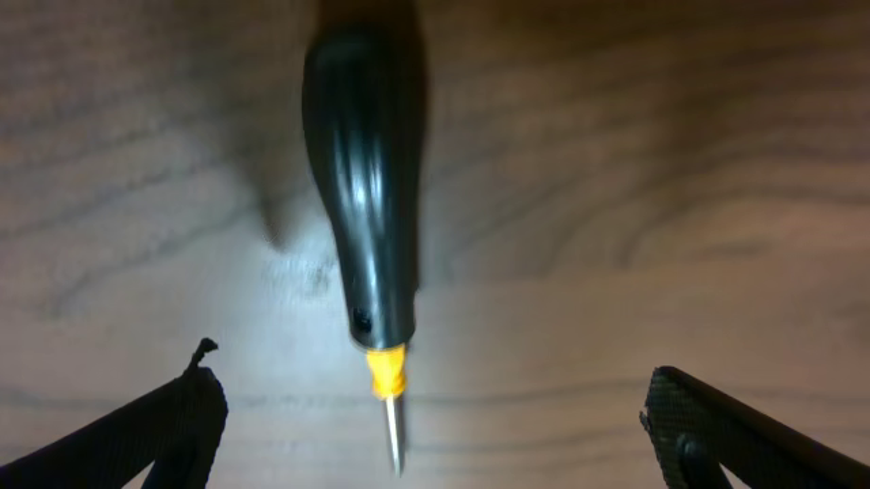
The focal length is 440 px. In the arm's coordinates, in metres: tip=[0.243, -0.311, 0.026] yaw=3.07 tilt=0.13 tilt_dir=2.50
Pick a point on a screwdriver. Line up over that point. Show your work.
Screwdriver: pixel (363, 156)
Where the gripper would land: (420, 327)
Error right in the image ≈ -0.012 m
Error up in the image ≈ 0.049 m
Image right, in the arm's axes = (cos(yaw), sin(yaw)) = (cos(3.07), sin(3.07)) = (-0.997, 0.072)
Image up, in the arm's axes = (-sin(yaw), cos(yaw)) = (-0.072, -0.997)
Move = error right × image right + error up × image up = -0.012 × (-0.997, 0.072) + 0.049 × (-0.072, -0.997) = (0.008, -0.050) m
Goal = tip + move = (0.243, -0.311) + (0.008, -0.050) = (0.251, -0.361) m
Length of the move = √(0.008² + (-0.050)²) = 0.051 m
Lined up before the move (within 0.02 m)? 0.051 ≥ 0.02, so no
